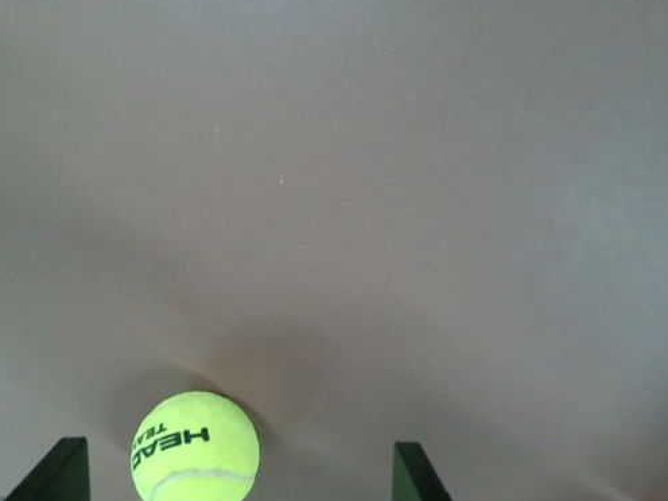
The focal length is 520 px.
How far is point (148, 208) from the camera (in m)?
0.28
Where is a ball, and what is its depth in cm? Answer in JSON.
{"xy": [193, 457], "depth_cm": 24.4}
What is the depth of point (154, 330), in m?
0.30
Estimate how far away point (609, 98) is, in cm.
25.6
